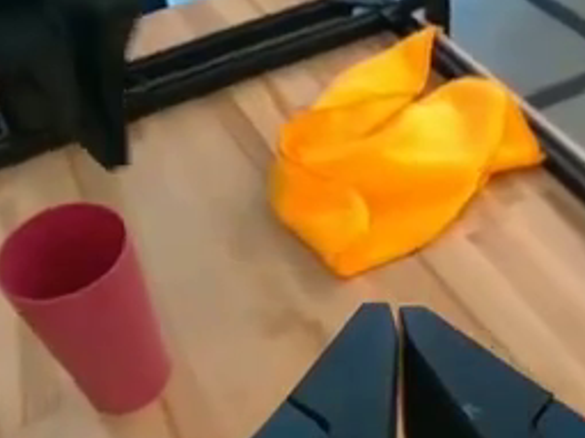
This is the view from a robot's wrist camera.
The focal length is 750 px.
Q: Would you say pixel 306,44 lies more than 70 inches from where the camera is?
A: No.
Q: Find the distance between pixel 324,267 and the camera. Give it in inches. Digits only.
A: 22.5
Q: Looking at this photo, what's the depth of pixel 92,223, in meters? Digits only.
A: 0.463
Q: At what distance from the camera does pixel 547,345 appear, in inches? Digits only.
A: 19.6
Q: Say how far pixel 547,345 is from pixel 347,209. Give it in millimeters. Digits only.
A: 178
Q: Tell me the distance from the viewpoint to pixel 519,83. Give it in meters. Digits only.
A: 2.222
